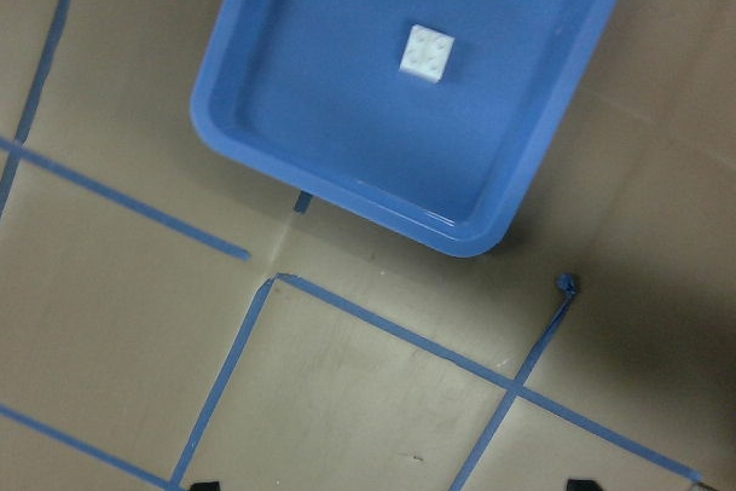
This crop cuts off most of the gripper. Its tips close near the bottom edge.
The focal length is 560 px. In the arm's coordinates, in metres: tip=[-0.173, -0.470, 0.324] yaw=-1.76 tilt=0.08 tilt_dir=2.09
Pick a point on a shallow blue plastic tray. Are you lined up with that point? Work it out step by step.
Shallow blue plastic tray: pixel (305, 97)
Spot straight below the gripper: (393, 288)
Error right in the picture ≈ -0.070 m
Error up in the picture ≈ 0.160 m
Picture right, in the arm's axes = (cos(yaw), sin(yaw)) = (cos(-1.76), sin(-1.76)) = (-0.188, -0.982)
Picture up, in the arm's axes = (-sin(yaw), cos(yaw)) = (0.982, -0.188)
Move = error right · picture right + error up · picture up = -0.070 · (-0.188, -0.982) + 0.160 · (0.982, -0.188) = (0.170, 0.039) m
Target = tip + move = (-0.173, -0.470) + (0.170, 0.039) = (-0.003, -0.431) m
Distance to move = √(0.170² + 0.039²) = 0.174 m
Lined up (within 0.02 m)? 0.174 ≥ 0.02, so no
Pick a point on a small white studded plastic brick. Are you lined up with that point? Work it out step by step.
Small white studded plastic brick: pixel (428, 47)
Spot straight below the gripper: (393, 288)
Error right in the picture ≈ 0.028 m
Error up in the picture ≈ 0.190 m
Picture right, in the arm's axes = (cos(yaw), sin(yaw)) = (cos(-1.76), sin(-1.76)) = (-0.188, -0.982)
Picture up, in the arm's axes = (-sin(yaw), cos(yaw)) = (0.982, -0.188)
Move = error right · picture right + error up · picture up = 0.028 · (-0.188, -0.982) + 0.190 · (0.982, -0.188) = (0.181, -0.063) m
Target = tip + move = (-0.173, -0.470) + (0.181, -0.063) = (0.008, -0.533) m
Distance to move = √(0.181² + (-0.063)²) = 0.192 m
Lined up (within 0.02 m)? 0.192 ≥ 0.02, so no
